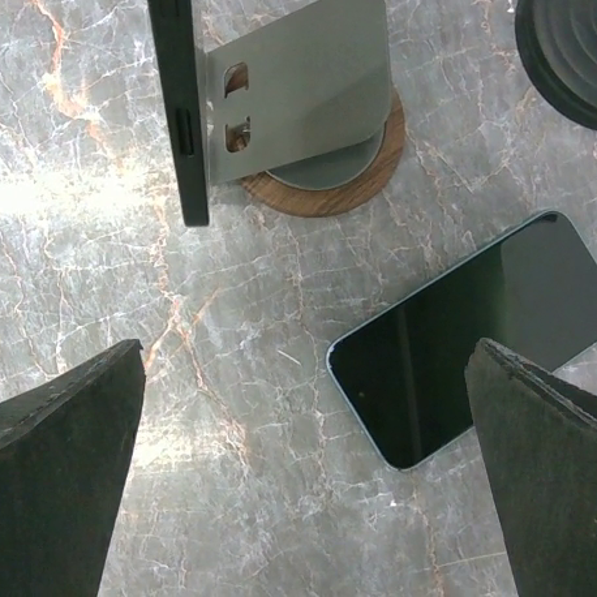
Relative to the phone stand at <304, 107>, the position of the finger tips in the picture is lower.
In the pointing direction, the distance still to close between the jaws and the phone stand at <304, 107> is 127 millimeters.
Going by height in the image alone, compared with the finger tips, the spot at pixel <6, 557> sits lower.
